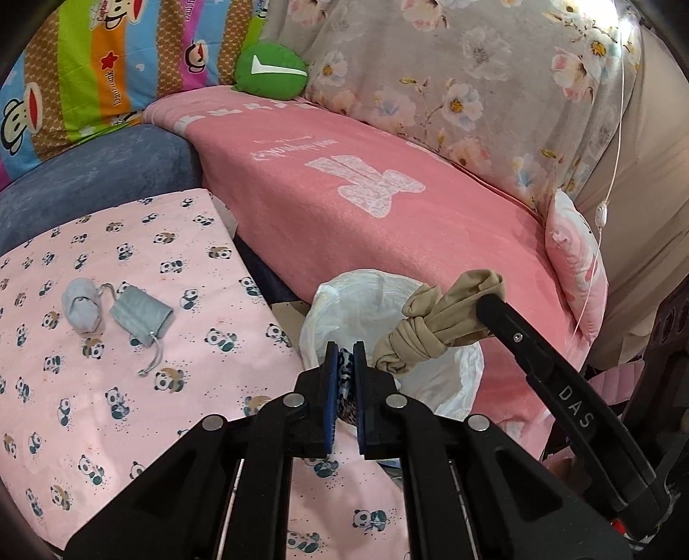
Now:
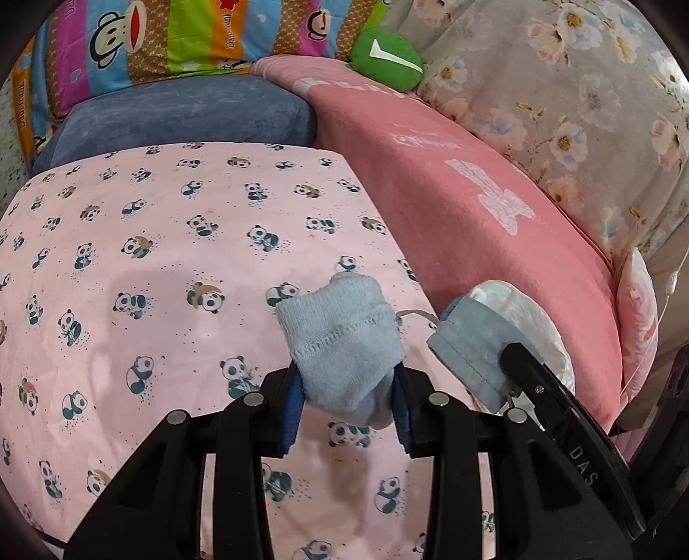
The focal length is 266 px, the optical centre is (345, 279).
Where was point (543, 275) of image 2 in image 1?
[424, 249]
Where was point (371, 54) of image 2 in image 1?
[253, 71]
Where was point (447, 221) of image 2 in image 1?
[310, 223]
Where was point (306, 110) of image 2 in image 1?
[187, 148]
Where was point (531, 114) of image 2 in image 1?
[416, 87]
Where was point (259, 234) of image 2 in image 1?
[124, 288]
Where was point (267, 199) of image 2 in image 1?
[132, 255]
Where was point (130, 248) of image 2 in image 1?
[47, 322]
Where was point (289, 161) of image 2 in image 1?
[154, 213]
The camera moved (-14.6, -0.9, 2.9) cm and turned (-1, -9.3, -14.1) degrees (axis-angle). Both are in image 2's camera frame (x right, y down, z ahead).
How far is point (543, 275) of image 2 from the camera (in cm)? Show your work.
Match in image 1: (424, 249)
Lens distortion: too large to triangulate
Depth by eye: about 38.4 cm
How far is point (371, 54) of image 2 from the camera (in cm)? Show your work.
Match in image 1: (253, 71)
Lens distortion: too large to triangulate
Depth by eye: about 84.9 cm
